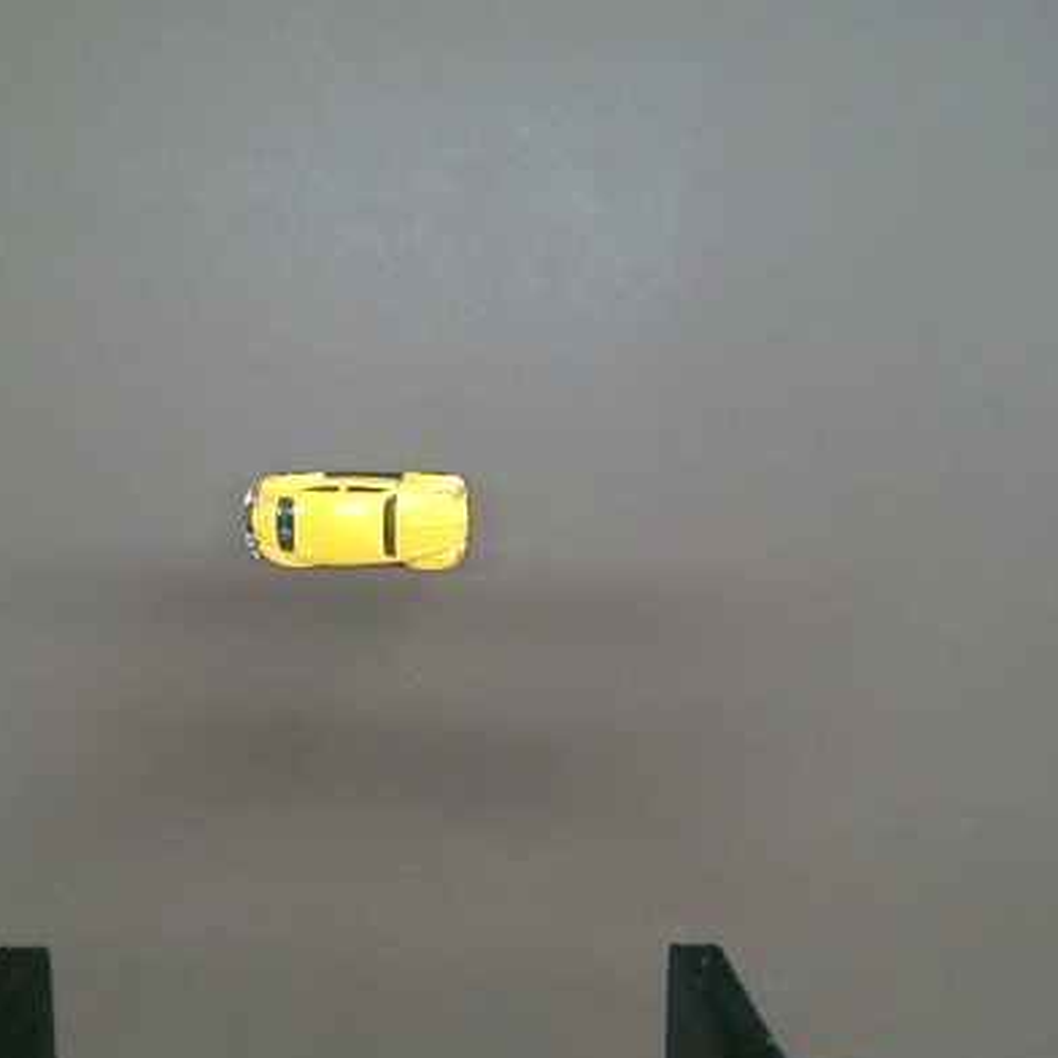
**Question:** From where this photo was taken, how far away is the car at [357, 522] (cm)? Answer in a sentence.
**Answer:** The distance from the camera to the car at [357, 522] is 49.4 cm.

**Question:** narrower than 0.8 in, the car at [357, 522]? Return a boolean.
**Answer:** False

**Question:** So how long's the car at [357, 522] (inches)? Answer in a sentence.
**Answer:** Physically, the car at [357, 522] is about 4.3 in in length.

